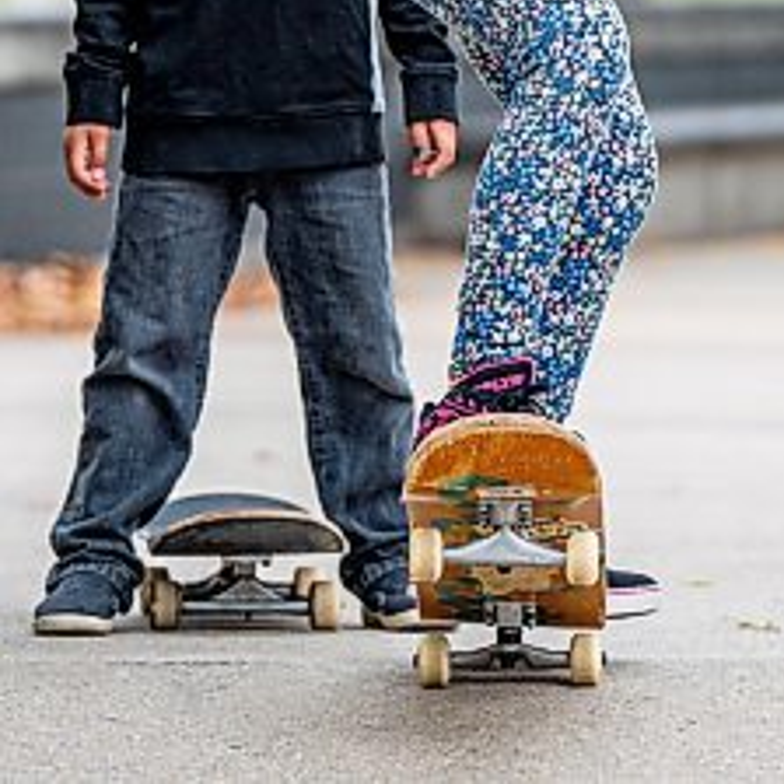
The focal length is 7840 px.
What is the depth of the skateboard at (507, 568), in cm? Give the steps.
Edge pixels: (507, 414), (507, 678)
Physical span ≈ 31.1 cm
Span in the image = 678 - 414 = 264 px
Distance from the camera = focal length * physical span / span in the image = 7840 * 31.1 / 264 = 923.6 cm
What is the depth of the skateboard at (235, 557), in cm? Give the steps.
Edge pixels: (143, 550), (342, 550)
Physical span ≈ 28.7 cm
Span in the image = 342 - 143 = 199 px
Distance from the camera = focal length * physical span / span in the image = 7840 * 28.7 / 199 = 1130.7 cm
